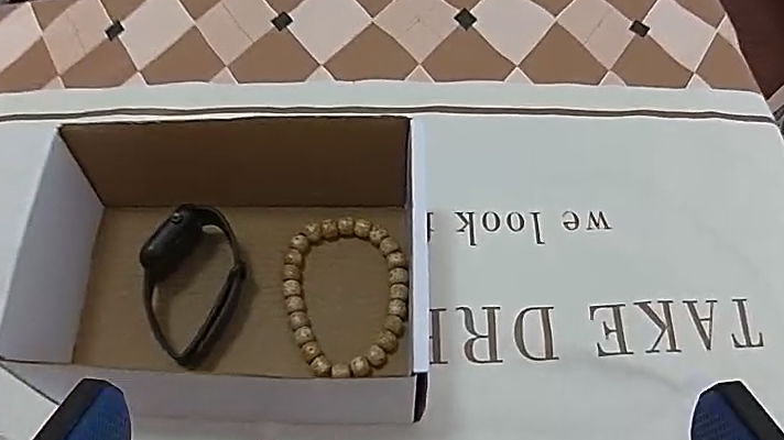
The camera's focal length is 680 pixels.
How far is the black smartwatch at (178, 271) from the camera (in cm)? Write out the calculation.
Real span ≈ 5.5 cm
Edge pixels: (144, 244), (233, 315)
Span in the image = sqrt((233 - 144)^2 + (315 - 244)^2) = 114 px
Distance from the camera = focal length * real span / span in the image = 680 * 5.5 / 114 = 32.8 cm
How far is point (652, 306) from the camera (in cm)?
33.2
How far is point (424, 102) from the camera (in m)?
0.403
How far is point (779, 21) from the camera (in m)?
1.143
